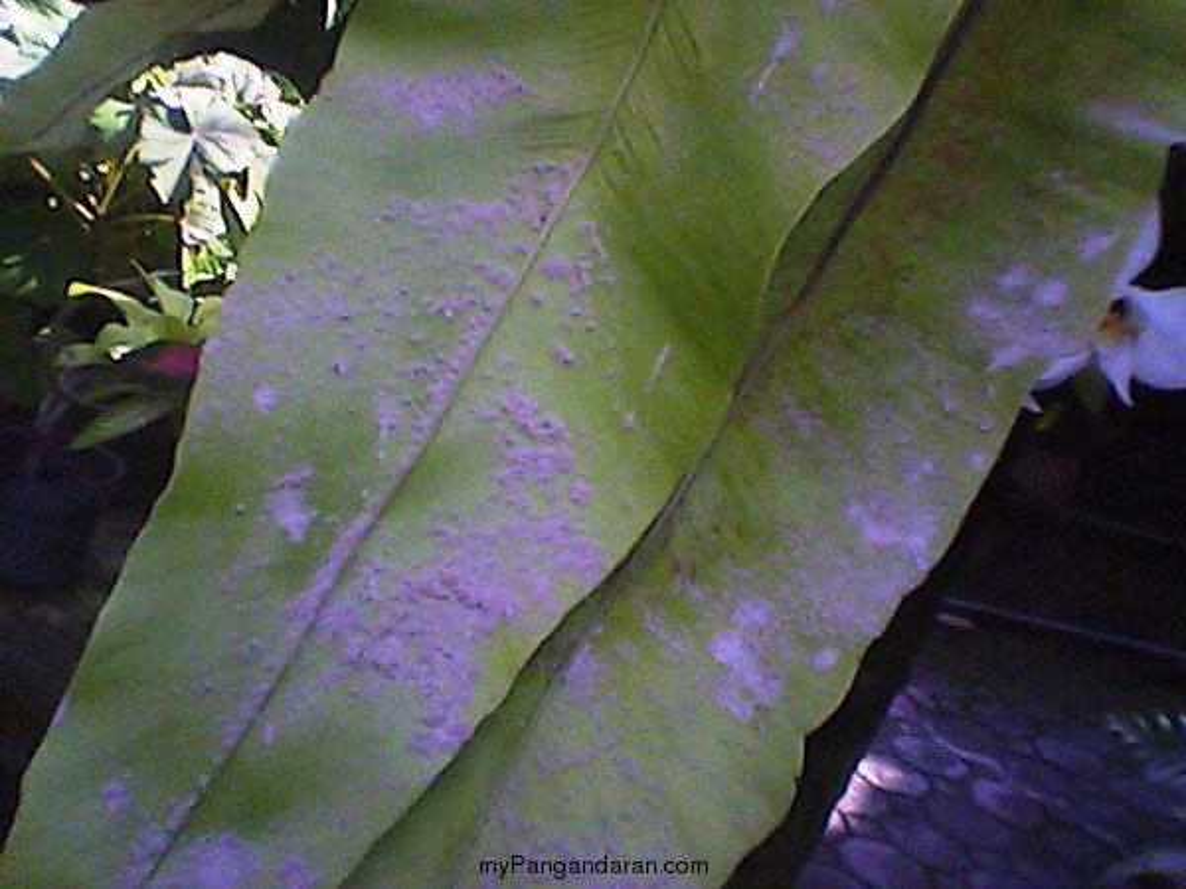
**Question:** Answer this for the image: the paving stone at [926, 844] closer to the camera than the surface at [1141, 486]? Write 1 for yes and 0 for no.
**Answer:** 1

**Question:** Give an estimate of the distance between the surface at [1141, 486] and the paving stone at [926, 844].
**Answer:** 802 mm

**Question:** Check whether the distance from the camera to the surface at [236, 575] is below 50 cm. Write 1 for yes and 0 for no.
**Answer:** 0

